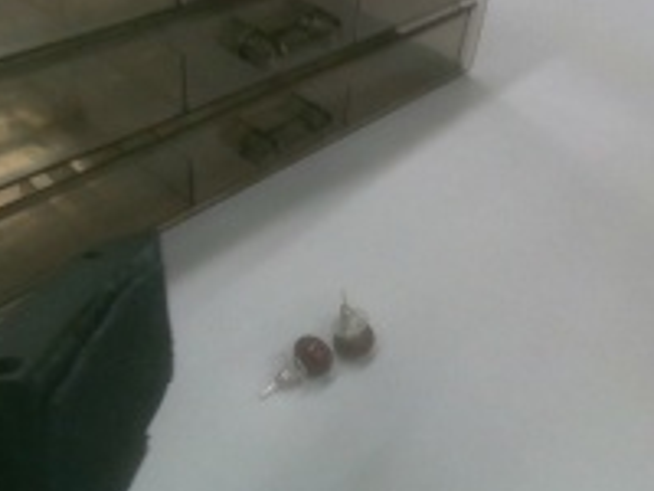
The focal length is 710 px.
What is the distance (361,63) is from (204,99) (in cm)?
6.9

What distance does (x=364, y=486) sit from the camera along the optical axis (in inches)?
6.60

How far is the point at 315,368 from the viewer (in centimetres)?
18.7

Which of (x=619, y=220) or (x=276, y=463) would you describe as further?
(x=619, y=220)

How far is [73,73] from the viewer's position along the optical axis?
16.7cm

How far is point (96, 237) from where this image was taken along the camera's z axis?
20.2cm

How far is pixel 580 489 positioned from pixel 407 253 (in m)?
0.086

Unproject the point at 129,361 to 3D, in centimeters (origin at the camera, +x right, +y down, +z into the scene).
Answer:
(-2.3, 1.3, 8.3)

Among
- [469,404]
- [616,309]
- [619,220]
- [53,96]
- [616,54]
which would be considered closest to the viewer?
[53,96]

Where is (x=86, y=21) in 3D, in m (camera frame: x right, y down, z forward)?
(-0.054, -0.051, 0.161)

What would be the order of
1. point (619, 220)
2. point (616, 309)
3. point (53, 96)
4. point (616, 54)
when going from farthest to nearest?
1. point (616, 54)
2. point (619, 220)
3. point (616, 309)
4. point (53, 96)

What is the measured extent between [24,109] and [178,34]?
4.3 centimetres

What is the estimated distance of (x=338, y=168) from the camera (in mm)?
253

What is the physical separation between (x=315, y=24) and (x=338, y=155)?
53 mm

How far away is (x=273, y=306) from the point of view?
0.204 meters

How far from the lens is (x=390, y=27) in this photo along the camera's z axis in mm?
251

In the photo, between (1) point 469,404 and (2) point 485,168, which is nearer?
(1) point 469,404

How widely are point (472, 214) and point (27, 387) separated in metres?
0.195

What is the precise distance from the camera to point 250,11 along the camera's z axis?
0.196 m

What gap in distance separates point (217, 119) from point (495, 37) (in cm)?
18.3

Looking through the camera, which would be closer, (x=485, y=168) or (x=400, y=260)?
(x=400, y=260)

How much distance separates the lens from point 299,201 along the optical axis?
0.238 meters

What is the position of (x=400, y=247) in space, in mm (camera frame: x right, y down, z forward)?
(24, 0, 227)
